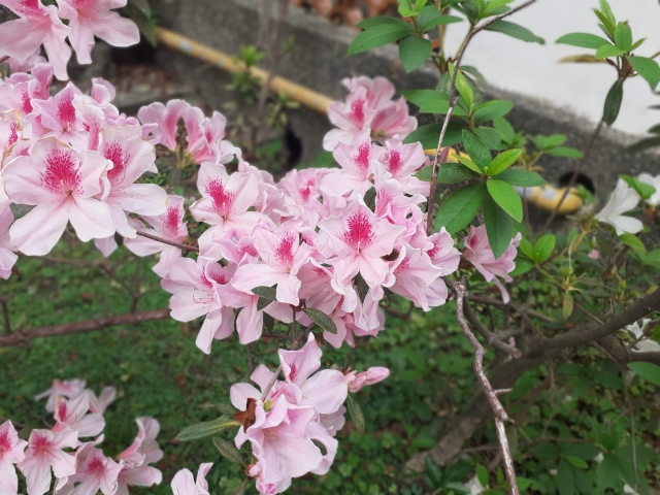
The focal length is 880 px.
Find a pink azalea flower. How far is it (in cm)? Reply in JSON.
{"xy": [57, 196], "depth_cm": 57.4}
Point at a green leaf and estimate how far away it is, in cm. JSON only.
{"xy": [207, 428], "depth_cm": 59.5}
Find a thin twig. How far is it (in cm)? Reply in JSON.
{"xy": [169, 242], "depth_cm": 65.0}
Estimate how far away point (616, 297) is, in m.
0.775
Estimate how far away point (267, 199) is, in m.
0.669
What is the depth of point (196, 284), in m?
0.636
